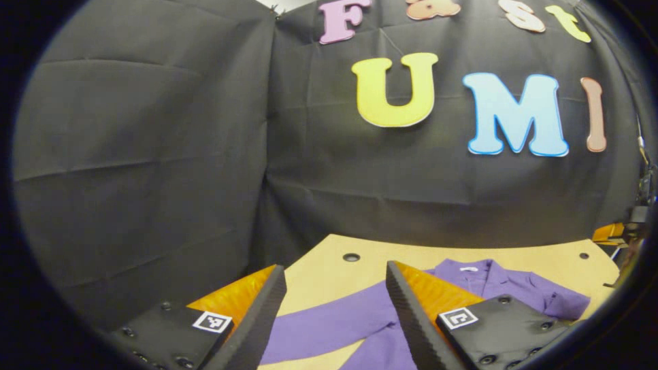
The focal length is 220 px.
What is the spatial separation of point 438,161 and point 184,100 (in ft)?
2.539

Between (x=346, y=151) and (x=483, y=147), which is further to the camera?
(x=346, y=151)

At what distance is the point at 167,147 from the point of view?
1.657 ft

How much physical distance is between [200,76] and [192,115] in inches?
6.00

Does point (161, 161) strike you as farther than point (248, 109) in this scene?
No

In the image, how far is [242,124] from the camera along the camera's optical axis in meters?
0.716

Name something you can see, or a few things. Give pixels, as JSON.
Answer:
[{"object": "purple long-sleeved shirt", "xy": [504, 288]}, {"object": "wooden table", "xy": [324, 271]}]

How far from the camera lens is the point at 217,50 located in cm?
53.8

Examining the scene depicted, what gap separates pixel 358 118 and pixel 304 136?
0.202 m

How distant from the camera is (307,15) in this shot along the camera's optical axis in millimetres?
600

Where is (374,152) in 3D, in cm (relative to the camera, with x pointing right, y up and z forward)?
(13.1, 10.4, 60.7)

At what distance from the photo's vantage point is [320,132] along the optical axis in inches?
26.42

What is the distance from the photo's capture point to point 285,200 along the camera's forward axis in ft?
2.551

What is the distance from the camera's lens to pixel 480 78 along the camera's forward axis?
1.314 feet

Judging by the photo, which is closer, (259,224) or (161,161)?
(161,161)

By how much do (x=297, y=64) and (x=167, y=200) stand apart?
0.693 meters

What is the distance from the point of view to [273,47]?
70.6 centimetres

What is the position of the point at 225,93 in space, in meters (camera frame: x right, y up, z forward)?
(-0.361, 0.349, 0.626)
